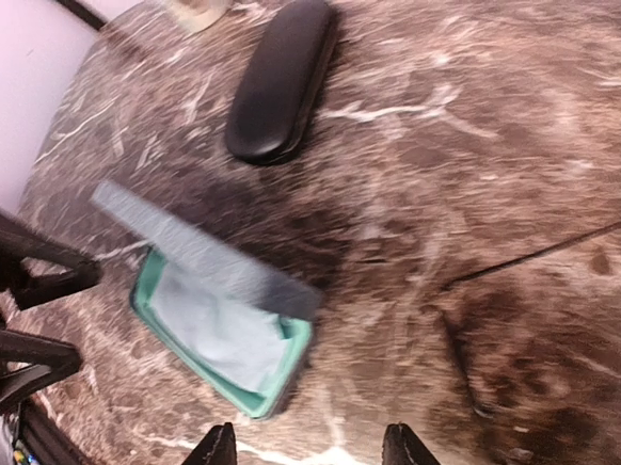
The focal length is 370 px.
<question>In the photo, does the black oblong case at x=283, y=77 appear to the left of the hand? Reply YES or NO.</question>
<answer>YES</answer>
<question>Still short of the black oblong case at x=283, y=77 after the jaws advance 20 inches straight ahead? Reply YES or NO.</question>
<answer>NO</answer>
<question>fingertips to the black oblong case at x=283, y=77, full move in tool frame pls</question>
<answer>left: 0.7 inches, then up: 3.9 inches, then forward: 8.1 inches</answer>
